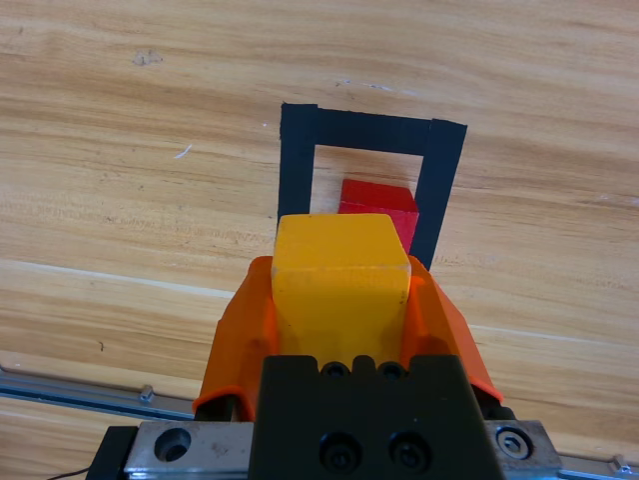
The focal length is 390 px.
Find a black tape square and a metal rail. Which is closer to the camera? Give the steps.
Black tape square: pixel (297, 159), depth: about 23.1 cm
Metal rail: pixel (70, 388), depth: about 32.7 cm
Comparison: 23.1 < 32.7
Answer: black tape square
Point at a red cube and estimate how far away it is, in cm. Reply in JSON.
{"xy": [378, 204], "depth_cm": 19.9}
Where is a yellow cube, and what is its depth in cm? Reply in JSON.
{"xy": [341, 281], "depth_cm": 11.6}
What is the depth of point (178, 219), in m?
0.256
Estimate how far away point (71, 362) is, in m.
0.326
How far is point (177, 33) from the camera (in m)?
0.207
